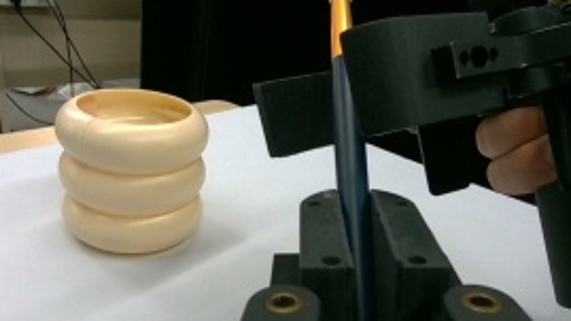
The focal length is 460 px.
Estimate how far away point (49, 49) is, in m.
1.530
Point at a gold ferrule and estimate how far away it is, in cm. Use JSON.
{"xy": [340, 1], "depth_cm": 15.2}
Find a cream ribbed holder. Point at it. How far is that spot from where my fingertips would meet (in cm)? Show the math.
Where the fingertips would meet: pixel (355, 228), depth ≈ 11.4 cm
Cream ribbed holder: pixel (132, 132), depth ≈ 29.0 cm
Forward = object depth - fingertip depth = 29.0 - 11.4 = 17.6 cm
Right of the fingertips ≈ -12.5 cm
Down from the fingertips ≈ -4.8 cm
Straight-line distance = √(forward² + right² + down²) = √(17.6² + (-12.5)² + (-4.8)²) = 22.1 cm
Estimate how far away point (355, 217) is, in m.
0.092
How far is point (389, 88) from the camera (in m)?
0.101
